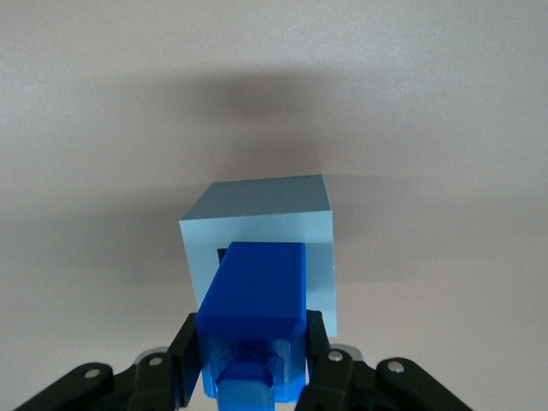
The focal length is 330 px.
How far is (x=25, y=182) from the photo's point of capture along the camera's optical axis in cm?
28.1

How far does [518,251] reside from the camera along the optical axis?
0.901 feet

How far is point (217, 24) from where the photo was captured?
23.0 centimetres

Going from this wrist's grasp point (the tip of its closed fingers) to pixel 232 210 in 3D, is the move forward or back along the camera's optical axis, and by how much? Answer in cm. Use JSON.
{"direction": "forward", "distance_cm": 5.0}

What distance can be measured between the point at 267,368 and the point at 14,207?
0.288 metres

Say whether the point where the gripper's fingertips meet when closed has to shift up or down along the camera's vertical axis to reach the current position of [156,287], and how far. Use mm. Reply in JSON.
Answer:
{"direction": "down", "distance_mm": 23}

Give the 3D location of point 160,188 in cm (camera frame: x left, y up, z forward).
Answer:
(9.8, 1.4, 27.5)

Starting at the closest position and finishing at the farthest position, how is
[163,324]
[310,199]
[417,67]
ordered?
[310,199], [417,67], [163,324]

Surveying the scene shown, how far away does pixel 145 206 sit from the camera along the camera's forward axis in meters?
0.281

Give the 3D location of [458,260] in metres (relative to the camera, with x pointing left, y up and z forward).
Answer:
(-0.155, -0.047, 0.281)

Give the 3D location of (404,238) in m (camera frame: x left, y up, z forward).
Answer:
(-0.107, -0.027, 0.277)

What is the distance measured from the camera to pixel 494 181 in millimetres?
256

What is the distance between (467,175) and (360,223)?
0.090m

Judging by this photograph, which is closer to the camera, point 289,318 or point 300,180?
point 289,318

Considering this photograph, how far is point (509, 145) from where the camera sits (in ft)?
0.809

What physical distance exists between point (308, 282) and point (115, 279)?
0.665ft

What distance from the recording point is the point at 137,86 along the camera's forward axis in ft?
0.814

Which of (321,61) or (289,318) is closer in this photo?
(289,318)

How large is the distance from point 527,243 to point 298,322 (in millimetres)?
242

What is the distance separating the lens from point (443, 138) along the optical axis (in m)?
0.247

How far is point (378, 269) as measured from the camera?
0.946 feet

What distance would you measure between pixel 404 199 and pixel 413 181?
1.5cm

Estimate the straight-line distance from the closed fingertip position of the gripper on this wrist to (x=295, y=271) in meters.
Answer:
0.031

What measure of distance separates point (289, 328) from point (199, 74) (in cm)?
19.3

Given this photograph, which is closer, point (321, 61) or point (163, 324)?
point (321, 61)

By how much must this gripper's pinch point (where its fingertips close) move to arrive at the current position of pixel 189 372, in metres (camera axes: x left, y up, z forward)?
(0.023, -0.008, -0.035)

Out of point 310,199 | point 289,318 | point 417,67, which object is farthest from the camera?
point 417,67
